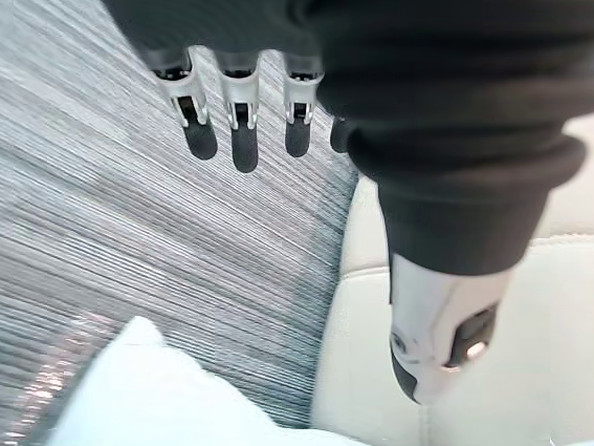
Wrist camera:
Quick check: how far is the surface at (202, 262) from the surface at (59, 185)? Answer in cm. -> 16.4 cm
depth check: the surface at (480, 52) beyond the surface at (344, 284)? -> no
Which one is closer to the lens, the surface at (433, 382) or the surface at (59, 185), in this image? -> the surface at (433, 382)
